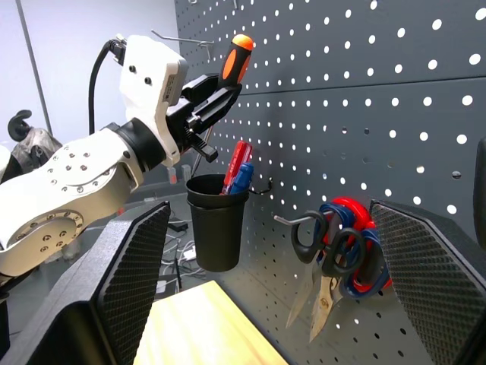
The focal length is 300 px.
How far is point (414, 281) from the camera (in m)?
0.08
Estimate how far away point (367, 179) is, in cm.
25.4
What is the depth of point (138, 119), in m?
0.27
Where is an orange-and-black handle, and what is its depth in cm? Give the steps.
Location: (237, 60)
Endpoints: (227, 86), (246, 35)
Apparent size = sqrt((246 - 227)**2 + (86 - 35)**2) = 54 px
True size ~ 5.6 cm
Depth = focal length * true size / apparent size = 300 * 5.6 / 54 = 31.1 cm
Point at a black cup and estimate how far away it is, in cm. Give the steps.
Location: (216, 213)
Endpoints: (192, 225), (242, 220)
Apparent size = sqrt((242 - 192)**2 + (225 - 220)**2) = 50 px
True size ~ 6.5 cm
Depth = focal length * true size / apparent size = 300 * 6.5 / 50 = 39.0 cm
